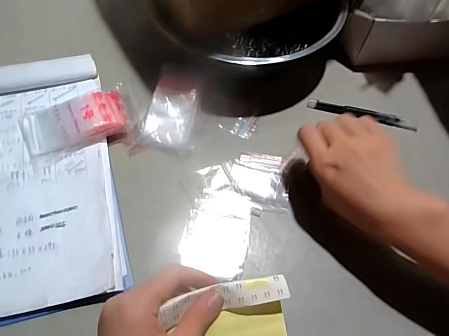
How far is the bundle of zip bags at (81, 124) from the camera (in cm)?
42.5
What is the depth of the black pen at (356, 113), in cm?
46.4
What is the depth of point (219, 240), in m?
0.384
